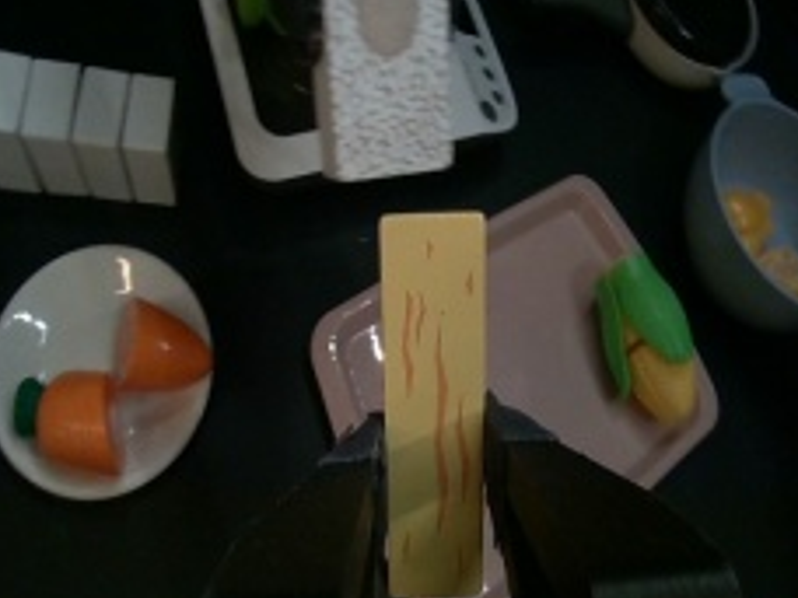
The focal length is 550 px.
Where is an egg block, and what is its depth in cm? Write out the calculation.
Location: (386, 61)
Opposite edges: (322, 52), (448, 50)
Span in pixels = sqrt((448 - 322)^2 + (52 - 50)^2) = 126 px
Physical span ≈ 3.9 cm
Distance = focal length * physical span / span in pixels = 550 * 3.9 / 126 = 17.0 cm
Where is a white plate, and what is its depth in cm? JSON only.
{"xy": [50, 323], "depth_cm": 28.5}
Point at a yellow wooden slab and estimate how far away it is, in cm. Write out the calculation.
Location: (432, 396)
Opposite edges: (386, 405), (484, 405)
Span in pixels = 484 - 386 = 98 px
Physical span ≈ 2.3 cm
Distance = focal length * physical span / span in pixels = 550 * 2.3 / 98 = 12.9 cm
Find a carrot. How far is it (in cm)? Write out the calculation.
Location: (106, 396)
Opposite edges: (15, 423), (110, 423)
Span in pixels = 110 - 15 = 95 px
Physical span ≈ 4.6 cm
Distance = focal length * physical span / span in pixels = 550 * 4.6 / 95 = 26.6 cm
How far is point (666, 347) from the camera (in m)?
0.33
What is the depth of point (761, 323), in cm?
37.7
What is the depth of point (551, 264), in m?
0.38
